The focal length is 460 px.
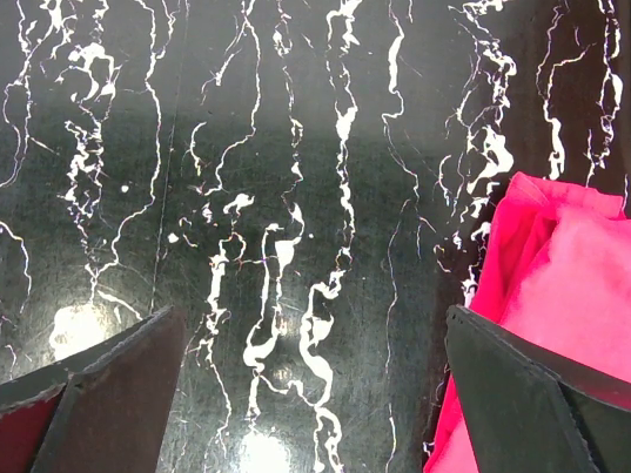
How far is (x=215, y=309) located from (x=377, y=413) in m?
0.14

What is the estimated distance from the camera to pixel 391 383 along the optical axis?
1.094 ft

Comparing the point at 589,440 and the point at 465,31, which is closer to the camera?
the point at 589,440

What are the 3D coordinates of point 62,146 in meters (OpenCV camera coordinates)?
(-0.178, -0.063, 0.325)

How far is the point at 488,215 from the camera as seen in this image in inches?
14.26

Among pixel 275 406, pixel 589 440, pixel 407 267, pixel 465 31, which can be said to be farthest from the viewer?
pixel 465 31

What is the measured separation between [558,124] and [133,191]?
0.34m

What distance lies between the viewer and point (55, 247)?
1.033 feet

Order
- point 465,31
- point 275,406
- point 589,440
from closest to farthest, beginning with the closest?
point 589,440
point 275,406
point 465,31

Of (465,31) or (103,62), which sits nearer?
(103,62)

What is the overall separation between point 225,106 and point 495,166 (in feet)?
0.71

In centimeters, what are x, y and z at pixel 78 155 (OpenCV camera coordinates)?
(-16.7, -5.7, 32.5)

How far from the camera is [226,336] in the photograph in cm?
32.2

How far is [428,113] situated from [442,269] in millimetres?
124

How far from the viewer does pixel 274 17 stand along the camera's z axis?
36.1cm

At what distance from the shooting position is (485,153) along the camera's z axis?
1.212 feet

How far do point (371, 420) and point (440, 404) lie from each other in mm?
53

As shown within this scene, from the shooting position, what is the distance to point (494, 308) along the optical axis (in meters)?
0.33

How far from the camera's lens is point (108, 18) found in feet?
1.12

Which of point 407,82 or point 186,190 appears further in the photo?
point 407,82

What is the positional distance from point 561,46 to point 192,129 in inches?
12.37

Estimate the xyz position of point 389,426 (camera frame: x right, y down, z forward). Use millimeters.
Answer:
(54, 139, 329)

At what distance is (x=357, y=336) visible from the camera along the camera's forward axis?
0.34m
